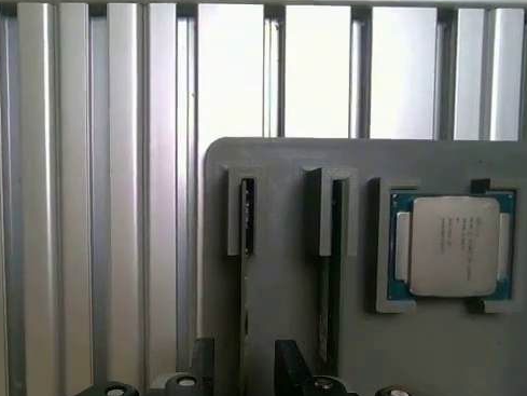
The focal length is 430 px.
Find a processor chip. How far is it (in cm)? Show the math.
Location: (455, 229)
Opposite edges: (454, 196), (454, 296)
Size in pixels = 296 - 196 = 100 px
Physical size ≈ 4.2 cm
Depth = focal length × physical size / size in pixels = 430 × 4.2 / 100 = 18.1 cm
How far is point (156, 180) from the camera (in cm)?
19.5
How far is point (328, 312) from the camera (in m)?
0.177
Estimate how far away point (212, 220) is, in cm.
19.2
